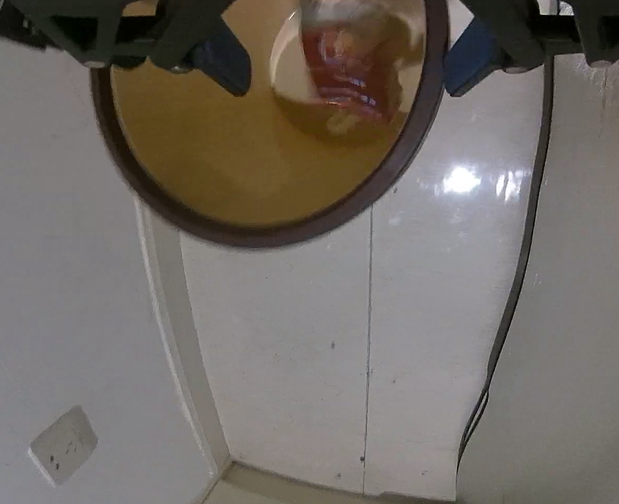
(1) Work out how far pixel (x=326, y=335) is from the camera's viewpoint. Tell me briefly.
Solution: The distance from the camera to pixel (x=326, y=335) is 23.0 in.
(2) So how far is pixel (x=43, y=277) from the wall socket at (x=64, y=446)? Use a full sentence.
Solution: As the crow flies, pixel (x=43, y=277) to the wall socket at (x=64, y=446) is 9.4 in.
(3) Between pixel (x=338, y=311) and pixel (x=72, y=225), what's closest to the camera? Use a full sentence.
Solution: Of pixel (x=338, y=311) and pixel (x=72, y=225), the shallower in depth is pixel (x=72, y=225).
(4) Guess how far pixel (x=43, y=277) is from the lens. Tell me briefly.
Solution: In camera coordinates, pixel (x=43, y=277) has a depth of 15.3 in.
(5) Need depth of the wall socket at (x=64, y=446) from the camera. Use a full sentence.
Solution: The distance between the camera and the wall socket at (x=64, y=446) comes out to 16.1 in.
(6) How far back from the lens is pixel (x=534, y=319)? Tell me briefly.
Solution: The range from the camera to pixel (x=534, y=319) is 13.4 in.
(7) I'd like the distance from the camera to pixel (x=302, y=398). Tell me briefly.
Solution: In camera coordinates, pixel (x=302, y=398) has a depth of 25.9 in.
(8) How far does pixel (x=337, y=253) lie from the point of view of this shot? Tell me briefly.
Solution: The camera sees pixel (x=337, y=253) at a depth of 20.6 in.
